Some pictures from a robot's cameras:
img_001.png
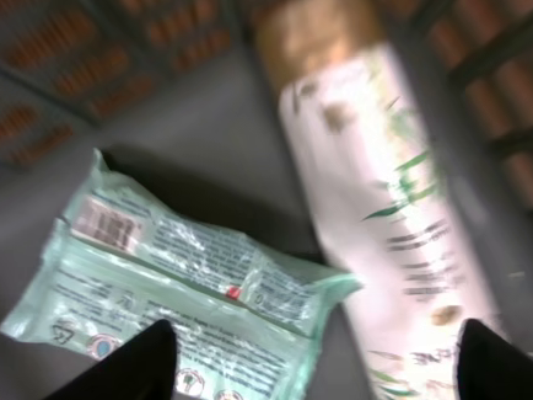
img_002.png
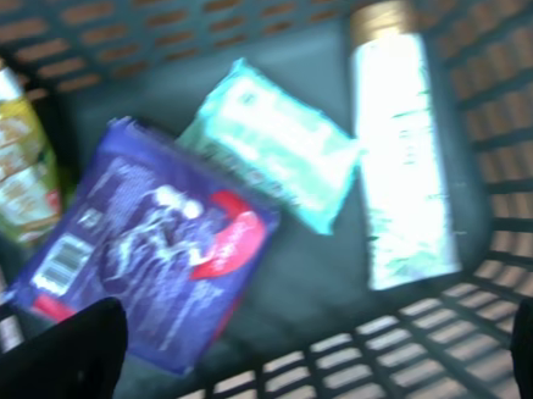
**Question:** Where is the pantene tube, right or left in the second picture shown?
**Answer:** Right

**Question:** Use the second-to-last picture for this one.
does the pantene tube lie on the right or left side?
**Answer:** Right

